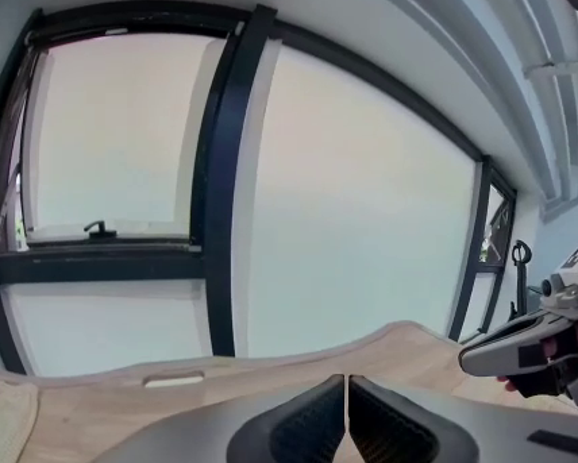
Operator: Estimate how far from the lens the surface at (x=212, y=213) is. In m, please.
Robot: about 0.602 metres
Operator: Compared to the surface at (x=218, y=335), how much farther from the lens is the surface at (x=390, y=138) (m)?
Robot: about 0.305 metres
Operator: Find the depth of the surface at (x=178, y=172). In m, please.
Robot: about 0.734 metres
